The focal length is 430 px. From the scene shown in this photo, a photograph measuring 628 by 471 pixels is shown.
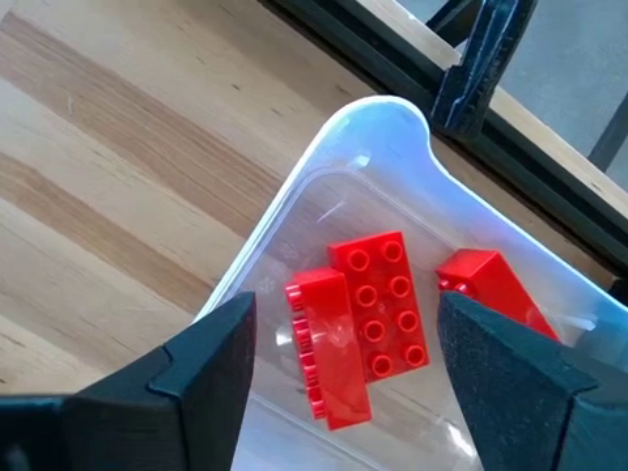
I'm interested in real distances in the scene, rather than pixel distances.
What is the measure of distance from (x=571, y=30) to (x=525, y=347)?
1.417 meters

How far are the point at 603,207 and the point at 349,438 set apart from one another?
0.176 metres

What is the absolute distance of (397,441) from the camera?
22.3 cm

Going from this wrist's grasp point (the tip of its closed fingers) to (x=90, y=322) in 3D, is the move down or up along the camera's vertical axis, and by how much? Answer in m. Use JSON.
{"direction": "down", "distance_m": 0.021}

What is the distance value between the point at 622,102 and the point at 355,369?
1.417 metres

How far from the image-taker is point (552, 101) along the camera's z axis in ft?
3.827

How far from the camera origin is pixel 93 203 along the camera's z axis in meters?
0.192

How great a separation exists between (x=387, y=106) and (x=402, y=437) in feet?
0.574

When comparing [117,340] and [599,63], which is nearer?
[117,340]

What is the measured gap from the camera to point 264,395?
0.686ft

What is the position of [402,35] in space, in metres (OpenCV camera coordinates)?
(0.043, -0.098, 0.209)

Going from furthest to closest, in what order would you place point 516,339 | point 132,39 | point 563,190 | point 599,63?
point 599,63
point 563,190
point 132,39
point 516,339

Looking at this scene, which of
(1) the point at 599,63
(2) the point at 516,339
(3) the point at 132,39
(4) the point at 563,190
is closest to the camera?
(2) the point at 516,339

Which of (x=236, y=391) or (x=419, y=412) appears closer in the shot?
(x=236, y=391)

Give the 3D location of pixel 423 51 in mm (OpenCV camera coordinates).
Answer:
(54, -92, 211)

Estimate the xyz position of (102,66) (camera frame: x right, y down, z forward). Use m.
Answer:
(-0.096, -0.077, 0.191)

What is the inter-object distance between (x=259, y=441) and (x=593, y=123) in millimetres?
1348

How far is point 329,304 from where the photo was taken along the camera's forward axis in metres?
0.177

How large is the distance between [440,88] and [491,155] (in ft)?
0.134

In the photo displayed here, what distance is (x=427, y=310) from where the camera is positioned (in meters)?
0.224

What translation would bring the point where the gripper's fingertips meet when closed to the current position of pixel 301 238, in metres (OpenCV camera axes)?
(-0.016, -0.017, 0.100)

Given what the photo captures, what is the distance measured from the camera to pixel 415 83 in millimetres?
198

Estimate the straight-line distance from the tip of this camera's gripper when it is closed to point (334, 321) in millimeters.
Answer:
70

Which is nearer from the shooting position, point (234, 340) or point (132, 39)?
point (234, 340)

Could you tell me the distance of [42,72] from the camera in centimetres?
18.7

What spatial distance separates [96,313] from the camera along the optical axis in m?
0.194

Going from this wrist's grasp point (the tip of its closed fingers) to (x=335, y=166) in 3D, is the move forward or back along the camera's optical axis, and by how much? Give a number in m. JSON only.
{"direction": "forward", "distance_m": 0.099}
